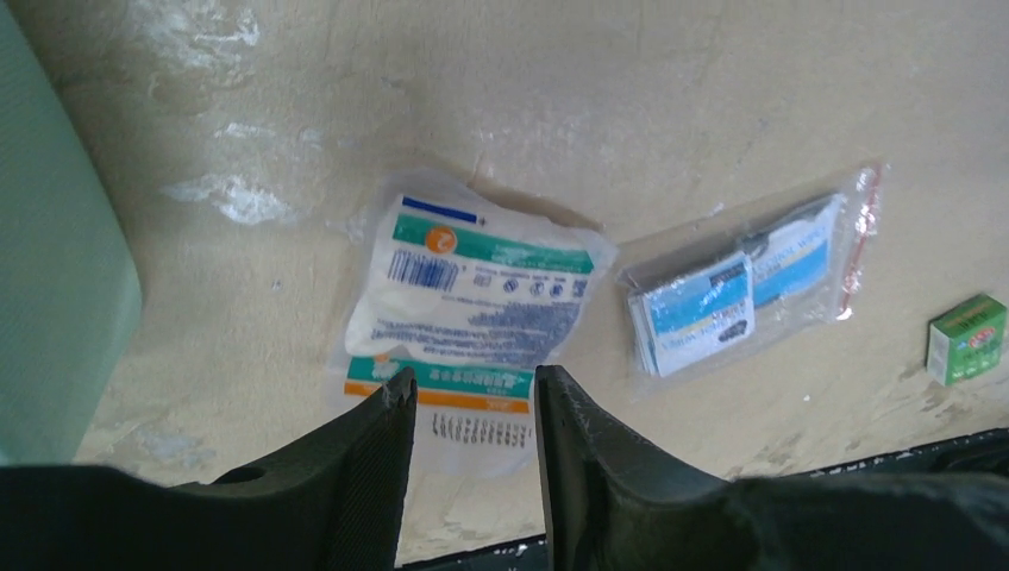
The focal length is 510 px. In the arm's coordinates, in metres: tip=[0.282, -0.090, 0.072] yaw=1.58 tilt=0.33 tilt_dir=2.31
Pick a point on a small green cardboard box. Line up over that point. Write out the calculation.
Small green cardboard box: pixel (969, 330)
Spot straight below the gripper: (459, 291)
Offset right in the image ~ 0.292 m
Offset up in the image ~ -0.079 m
Image right, in the arm's axes = (cos(yaw), sin(yaw)) = (cos(1.58), sin(1.58)) = (-0.009, 1.000)
Image up, in the arm's axes = (-sin(yaw), cos(yaw)) = (-1.000, -0.009)
Move = offset right * image right + offset up * image up = 0.292 * (-0.009, 1.000) + (-0.079) * (-1.000, -0.009) = (0.076, 0.293) m
New position = tip + move = (0.282, -0.090) + (0.076, 0.293) = (0.358, 0.203) m
Length of the move = sqrt(0.076**2 + 0.293**2) = 0.303 m
Lined up to begin with (within 0.02 m)? 0.303 >= 0.02, so no
